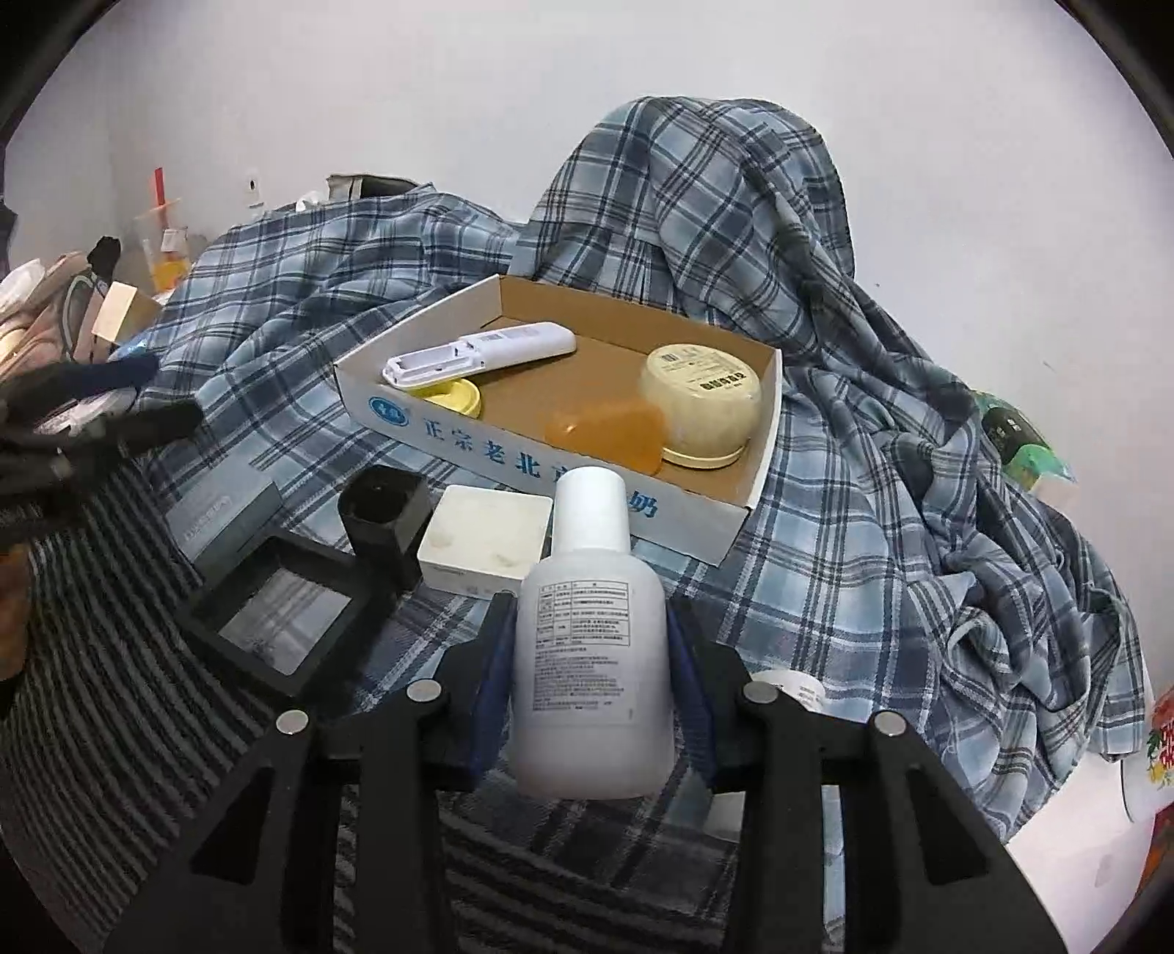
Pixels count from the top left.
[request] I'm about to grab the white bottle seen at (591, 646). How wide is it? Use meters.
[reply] Around 0.034 m, I'd say.
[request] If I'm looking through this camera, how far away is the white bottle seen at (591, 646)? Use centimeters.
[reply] Depth: 9.1 cm.
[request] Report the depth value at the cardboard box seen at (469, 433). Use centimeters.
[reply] Roughly 21.0 cm.
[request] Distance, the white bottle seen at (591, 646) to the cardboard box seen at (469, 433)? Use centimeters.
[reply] The distance is about 14.5 cm.
